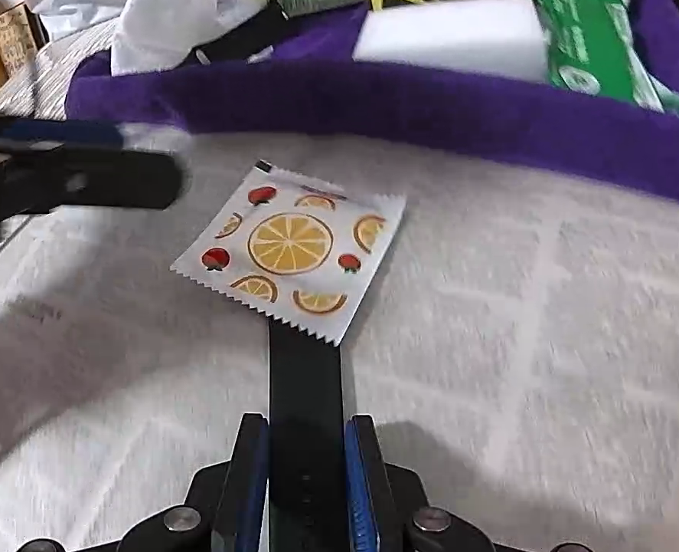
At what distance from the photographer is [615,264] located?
0.14m

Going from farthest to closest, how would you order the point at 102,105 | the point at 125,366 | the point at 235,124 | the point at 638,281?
1. the point at 102,105
2. the point at 235,124
3. the point at 125,366
4. the point at 638,281

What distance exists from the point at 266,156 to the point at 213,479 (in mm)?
147

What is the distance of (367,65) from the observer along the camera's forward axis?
0.562ft

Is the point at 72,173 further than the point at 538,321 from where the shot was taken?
No

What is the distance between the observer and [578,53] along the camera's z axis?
6.77 inches

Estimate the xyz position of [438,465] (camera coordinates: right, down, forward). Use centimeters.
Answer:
(2.7, 5.0, 11.8)

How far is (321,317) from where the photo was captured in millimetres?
149

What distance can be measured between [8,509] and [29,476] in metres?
0.02

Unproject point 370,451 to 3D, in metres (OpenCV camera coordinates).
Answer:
(0.007, 0.039, 0.101)

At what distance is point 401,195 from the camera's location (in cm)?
17.4

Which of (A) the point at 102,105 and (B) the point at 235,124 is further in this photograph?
(A) the point at 102,105

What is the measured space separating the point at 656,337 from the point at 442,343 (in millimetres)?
70

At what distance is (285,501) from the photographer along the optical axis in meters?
0.11

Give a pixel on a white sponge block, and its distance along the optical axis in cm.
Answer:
(451, 34), 17.2 cm

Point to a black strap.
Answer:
(305,395)

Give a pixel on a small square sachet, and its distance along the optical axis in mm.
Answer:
[298,256], 165 mm

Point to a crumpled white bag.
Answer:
(163, 11)

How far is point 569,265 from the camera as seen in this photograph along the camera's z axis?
14.3 centimetres

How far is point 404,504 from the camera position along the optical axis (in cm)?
8.5

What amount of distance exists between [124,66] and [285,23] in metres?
0.10

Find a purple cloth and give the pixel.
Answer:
(451, 111)
